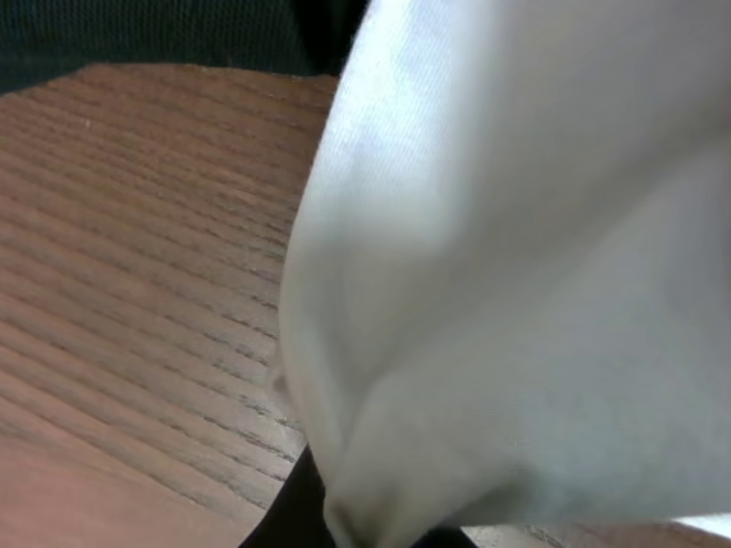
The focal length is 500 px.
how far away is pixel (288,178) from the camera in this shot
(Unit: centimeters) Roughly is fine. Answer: 10 cm.
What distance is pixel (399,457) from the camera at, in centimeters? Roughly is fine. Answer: 8 cm.
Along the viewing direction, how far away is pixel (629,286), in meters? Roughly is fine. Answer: 0.09 m.
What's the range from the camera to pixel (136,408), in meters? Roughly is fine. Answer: 0.12 m.
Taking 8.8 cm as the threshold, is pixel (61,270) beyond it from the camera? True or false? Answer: True.
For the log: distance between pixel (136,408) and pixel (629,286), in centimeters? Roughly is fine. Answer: 11 cm.
